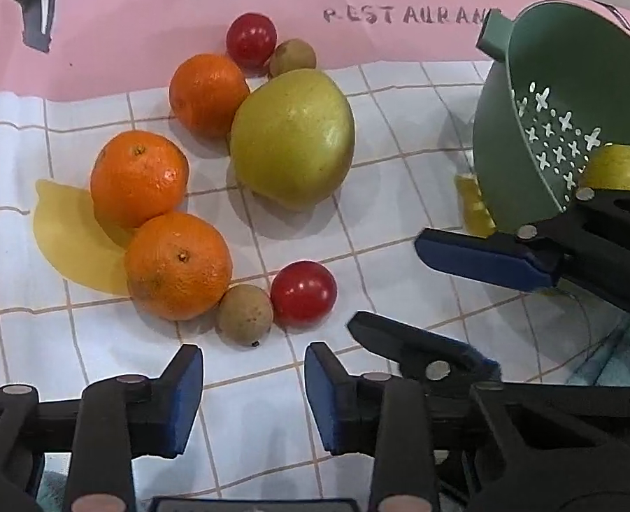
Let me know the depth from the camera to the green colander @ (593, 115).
approximately 13.6 in
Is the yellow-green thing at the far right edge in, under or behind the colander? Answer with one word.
In
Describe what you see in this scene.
Several fruits, including three orange ones, a large yellow-green one, and small red and brown ones, lie on a white cloth with a grid of brown lines. A green colander with something yellow-green inside is at the upper right, and a pink surface with lettering runs along the top. Dark gripper fingers reach in from the bottom and right.
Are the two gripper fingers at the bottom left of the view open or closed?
They are open, with a gap between them.
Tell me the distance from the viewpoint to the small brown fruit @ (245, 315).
approximately 8.9 in
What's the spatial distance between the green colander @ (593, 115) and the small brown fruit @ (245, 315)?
approximately 11.9 in
